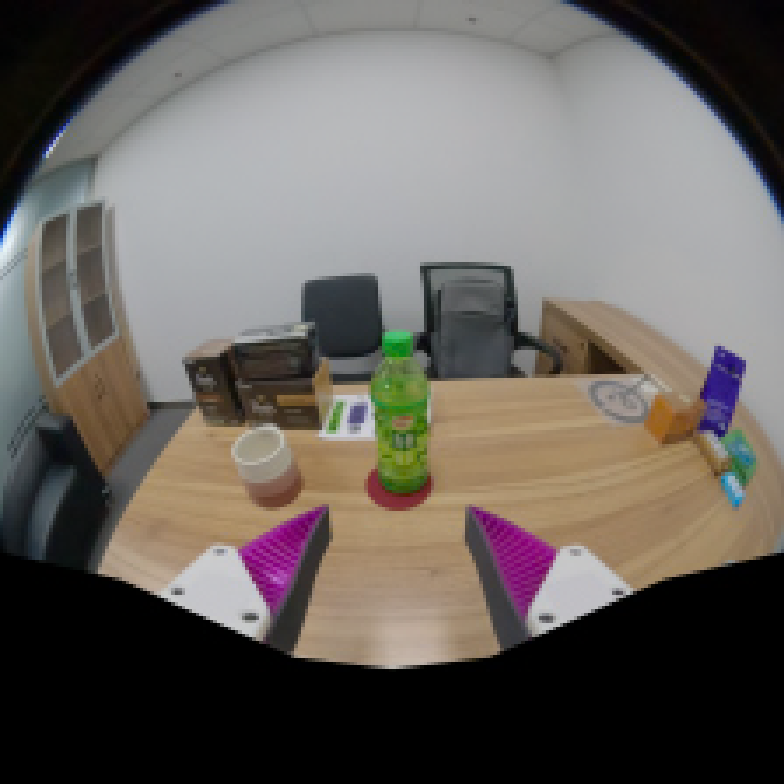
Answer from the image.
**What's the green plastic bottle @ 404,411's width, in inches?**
2.0 inches

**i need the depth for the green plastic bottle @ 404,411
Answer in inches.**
12.4 inches

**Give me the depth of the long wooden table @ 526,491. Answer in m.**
0.364 meters

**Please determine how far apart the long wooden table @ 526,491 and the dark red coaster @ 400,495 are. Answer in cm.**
16.8 centimeters

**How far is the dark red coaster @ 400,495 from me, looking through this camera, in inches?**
14.8 inches

